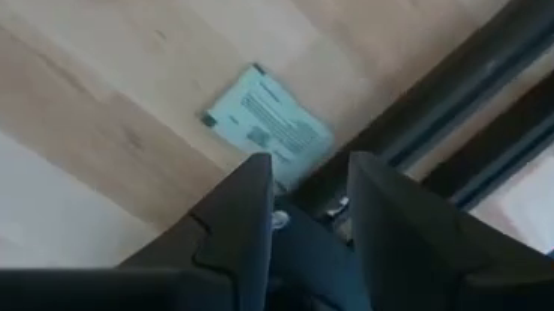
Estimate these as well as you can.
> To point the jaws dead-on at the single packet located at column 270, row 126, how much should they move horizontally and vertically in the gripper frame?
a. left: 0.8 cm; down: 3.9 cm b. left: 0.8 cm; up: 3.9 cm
a.
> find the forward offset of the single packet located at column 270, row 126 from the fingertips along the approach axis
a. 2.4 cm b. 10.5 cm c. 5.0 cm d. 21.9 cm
b.
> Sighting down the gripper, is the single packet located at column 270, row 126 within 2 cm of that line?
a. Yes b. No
b.
